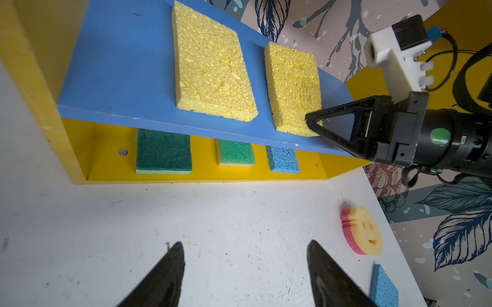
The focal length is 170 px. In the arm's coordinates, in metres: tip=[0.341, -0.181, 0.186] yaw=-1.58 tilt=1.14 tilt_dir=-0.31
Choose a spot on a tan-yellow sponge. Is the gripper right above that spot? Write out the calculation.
Tan-yellow sponge: at (214, 91)
Going straight down, the gripper lands at: (170, 260)
Gap right in the picture ≈ -0.025 m (measured in the arm's xy plane; from this camera angle, the point appears right of the landing spot)
Gap up in the picture ≈ 0.115 m
Picture right, in the arm's axes = (cos(yaw), sin(yaw)) = (cos(-1.58), sin(-1.58)) = (-0.009, -1.000)
Picture up, in the arm's axes = (-sin(yaw), cos(yaw)) = (1.000, -0.009)
Move = gap right · picture right + gap up · picture up = -0.025 · (-0.009, -1.000) + 0.115 · (1.000, -0.009) = (0.115, 0.024) m
Target = tip + move = (0.341, -0.181) + (0.115, 0.024) = (0.456, -0.157) m
Length of the move = √(0.115² + 0.024²) = 0.117 m
Lined up (within 0.02 m)? 0.117 ≥ 0.02, so no
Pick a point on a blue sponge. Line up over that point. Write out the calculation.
Blue sponge: at (282, 159)
Going straight down, the gripper lands at: (170, 260)
Gap right in the picture ≈ 0.186 m
Gap up in the picture ≈ 0.179 m
Picture right, in the arm's axes = (cos(yaw), sin(yaw)) = (cos(-1.58), sin(-1.58)) = (-0.009, -1.000)
Picture up, in the arm's axes = (-sin(yaw), cos(yaw)) = (1.000, -0.009)
Move = gap right · picture right + gap up · picture up = 0.186 · (-0.009, -1.000) + 0.179 · (1.000, -0.009) = (0.177, -0.188) m
Target = tip + move = (0.341, -0.181) + (0.177, -0.188) = (0.518, -0.369) m
Length of the move = √(0.177² + (-0.188)²) = 0.258 m
Lined up before the move (within 0.02 m)? 0.258 ≥ 0.02, so no
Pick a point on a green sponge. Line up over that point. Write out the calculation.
Green sponge: at (163, 148)
Going straight down, the gripper lands at: (170, 260)
Gap right in the picture ≈ -0.045 m
Gap up in the picture ≈ 0.123 m
Picture right, in the arm's axes = (cos(yaw), sin(yaw)) = (cos(-1.58), sin(-1.58)) = (-0.009, -1.000)
Picture up, in the arm's axes = (-sin(yaw), cos(yaw)) = (1.000, -0.009)
Move = gap right · picture right + gap up · picture up = -0.045 · (-0.009, -1.000) + 0.123 · (1.000, -0.009) = (0.123, 0.044) m
Target = tip + move = (0.341, -0.181) + (0.123, 0.044) = (0.464, -0.137) m
Length of the move = √(0.123² + 0.044²) = 0.131 m
Lined up before the move (within 0.02 m)? 0.131 ≥ 0.02, so no
